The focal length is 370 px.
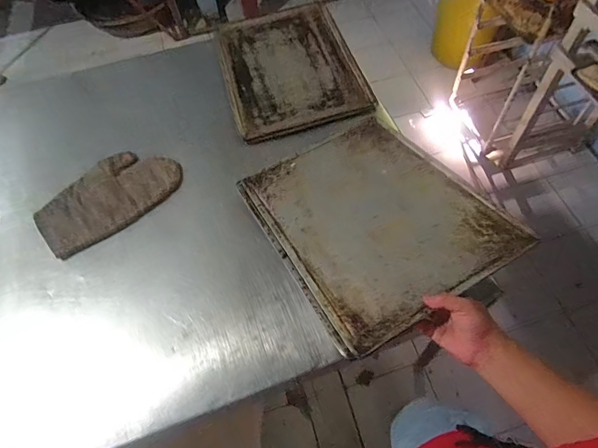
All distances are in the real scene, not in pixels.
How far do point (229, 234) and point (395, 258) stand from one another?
1.162 ft

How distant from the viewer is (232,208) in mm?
806

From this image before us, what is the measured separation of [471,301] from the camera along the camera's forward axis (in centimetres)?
48.0

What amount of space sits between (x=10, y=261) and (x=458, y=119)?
1.878m

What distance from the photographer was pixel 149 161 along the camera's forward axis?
88.8 cm

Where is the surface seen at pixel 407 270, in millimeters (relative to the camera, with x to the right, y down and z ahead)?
(169, 73, 559)

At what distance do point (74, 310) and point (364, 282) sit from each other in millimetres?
557

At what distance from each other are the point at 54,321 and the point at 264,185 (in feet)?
1.526

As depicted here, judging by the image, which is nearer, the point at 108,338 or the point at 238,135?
the point at 108,338

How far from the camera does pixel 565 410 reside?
0.402 m

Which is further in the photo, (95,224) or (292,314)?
(95,224)

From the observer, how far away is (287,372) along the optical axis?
626 millimetres

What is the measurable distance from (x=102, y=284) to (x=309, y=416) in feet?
2.992

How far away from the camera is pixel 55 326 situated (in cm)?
72.6

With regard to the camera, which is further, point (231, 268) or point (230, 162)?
point (230, 162)

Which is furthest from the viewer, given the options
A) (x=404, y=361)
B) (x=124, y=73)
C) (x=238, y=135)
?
(x=404, y=361)

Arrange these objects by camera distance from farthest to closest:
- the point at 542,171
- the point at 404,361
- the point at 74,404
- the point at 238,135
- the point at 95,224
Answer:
the point at 542,171, the point at 404,361, the point at 238,135, the point at 95,224, the point at 74,404

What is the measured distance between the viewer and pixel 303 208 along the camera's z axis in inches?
27.52

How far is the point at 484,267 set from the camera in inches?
20.76

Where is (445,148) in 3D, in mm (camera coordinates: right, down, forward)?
(790, -400, 1951)

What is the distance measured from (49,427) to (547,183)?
2028mm

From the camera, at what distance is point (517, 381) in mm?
435

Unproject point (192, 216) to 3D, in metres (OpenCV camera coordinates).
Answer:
(-0.222, -0.014, 0.817)
